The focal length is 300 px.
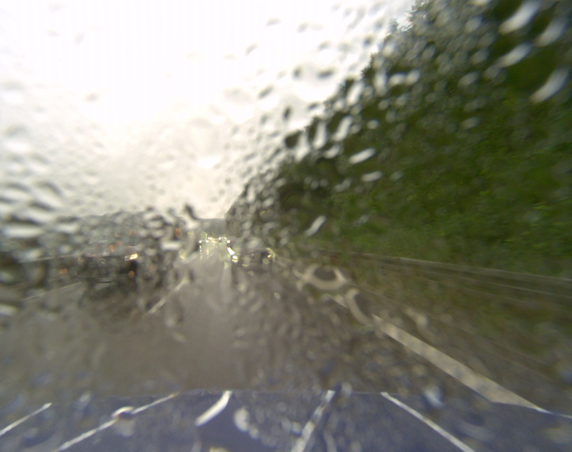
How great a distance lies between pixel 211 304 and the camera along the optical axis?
23.2 ft

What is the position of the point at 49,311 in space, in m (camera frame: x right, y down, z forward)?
(-5.64, 2.03, 6.21)

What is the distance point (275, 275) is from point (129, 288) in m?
5.54

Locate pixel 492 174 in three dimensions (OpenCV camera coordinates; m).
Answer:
(5.85, -1.47, 10.27)

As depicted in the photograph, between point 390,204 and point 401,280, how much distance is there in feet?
32.2

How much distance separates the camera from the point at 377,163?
24015mm

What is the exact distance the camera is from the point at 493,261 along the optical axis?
26.2ft

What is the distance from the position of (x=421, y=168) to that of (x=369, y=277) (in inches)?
368

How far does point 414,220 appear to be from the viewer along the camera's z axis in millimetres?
14182

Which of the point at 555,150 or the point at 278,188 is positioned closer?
the point at 555,150

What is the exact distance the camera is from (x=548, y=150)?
10.4m

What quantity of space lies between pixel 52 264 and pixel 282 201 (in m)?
54.3

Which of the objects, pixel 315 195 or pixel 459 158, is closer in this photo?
pixel 459 158

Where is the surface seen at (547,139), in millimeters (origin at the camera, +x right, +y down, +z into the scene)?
(7478, -2505, 10699)

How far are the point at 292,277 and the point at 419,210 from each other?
20.8 feet

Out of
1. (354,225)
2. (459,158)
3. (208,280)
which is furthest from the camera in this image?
(354,225)

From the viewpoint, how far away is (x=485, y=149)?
1216cm

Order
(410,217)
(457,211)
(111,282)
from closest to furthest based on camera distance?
(111,282) → (457,211) → (410,217)

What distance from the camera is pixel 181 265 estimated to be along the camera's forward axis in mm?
16617

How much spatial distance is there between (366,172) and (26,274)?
26.5 m

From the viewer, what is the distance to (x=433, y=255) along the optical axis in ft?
31.4

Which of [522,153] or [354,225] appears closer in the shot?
[522,153]

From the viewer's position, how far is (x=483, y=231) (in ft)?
28.9
